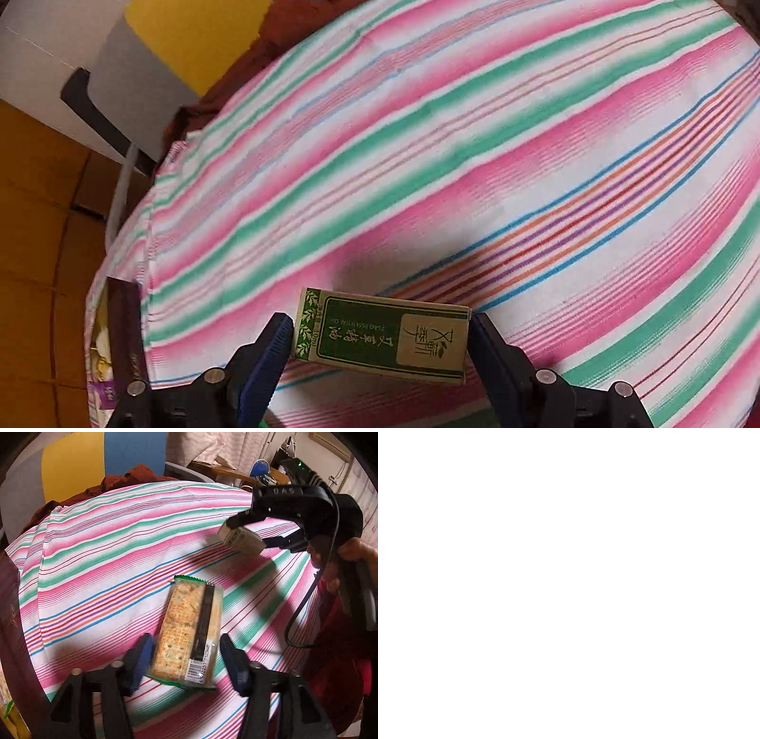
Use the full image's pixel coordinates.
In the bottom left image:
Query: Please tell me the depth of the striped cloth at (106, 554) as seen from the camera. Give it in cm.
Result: Roughly 17.5 centimeters.
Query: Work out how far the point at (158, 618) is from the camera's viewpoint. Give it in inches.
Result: 5.7 inches from the camera.
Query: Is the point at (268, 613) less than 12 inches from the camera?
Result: yes
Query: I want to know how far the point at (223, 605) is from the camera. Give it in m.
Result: It's about 0.168 meters away.
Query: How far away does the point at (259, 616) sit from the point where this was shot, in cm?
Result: 16.9 centimeters.
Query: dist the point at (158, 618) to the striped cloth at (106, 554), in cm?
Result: About 12.0 centimeters apart.
